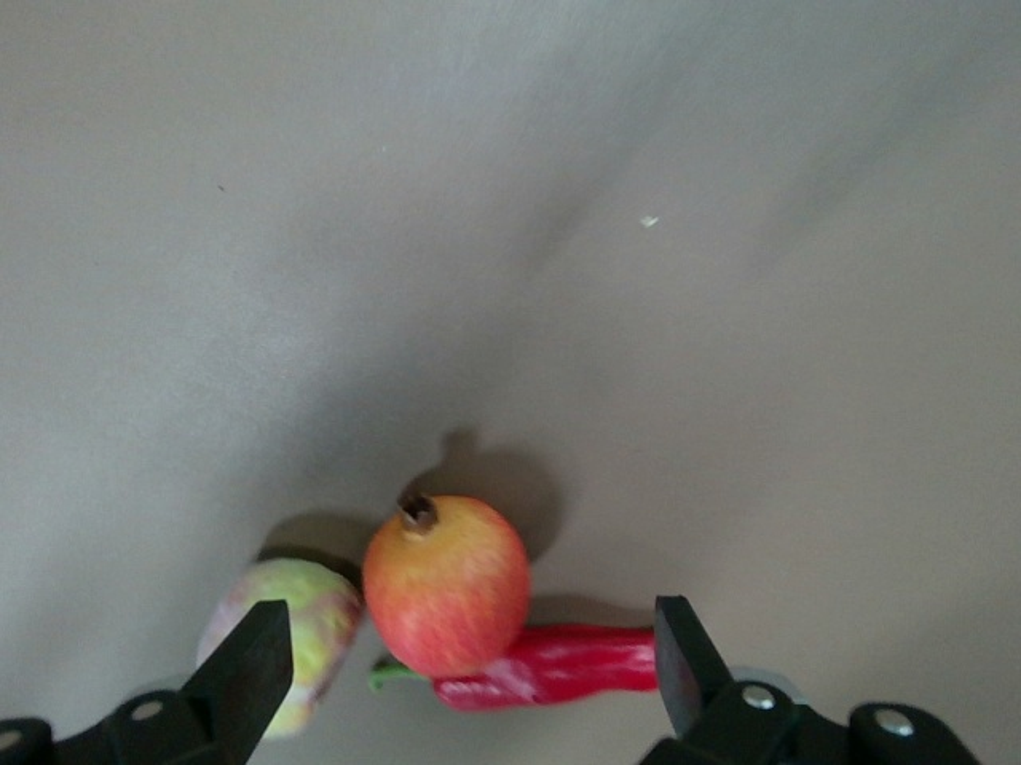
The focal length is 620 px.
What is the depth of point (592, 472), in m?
0.298
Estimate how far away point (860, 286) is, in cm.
26.5
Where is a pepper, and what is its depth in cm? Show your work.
Location: (559, 662)
Opposite edges: (539, 627), (546, 705)
Span in pixels = sqrt((546 - 539)^2 + (705 - 627)^2) = 78 px
Real span ≈ 3.8 cm
Distance from the camera = focal length * real span / span in pixels = 620 * 3.8 / 78 = 30.2 cm
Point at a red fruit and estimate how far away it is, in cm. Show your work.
Location: (444, 572)
Opposite edges: (445, 496), (445, 676)
Span in pixels = 676 - 496 = 180 px
Real span ≈ 7.8 cm
Distance from the camera = focal length * real span / span in pixels = 620 * 7.8 / 180 = 26.9 cm
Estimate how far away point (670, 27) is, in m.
0.223
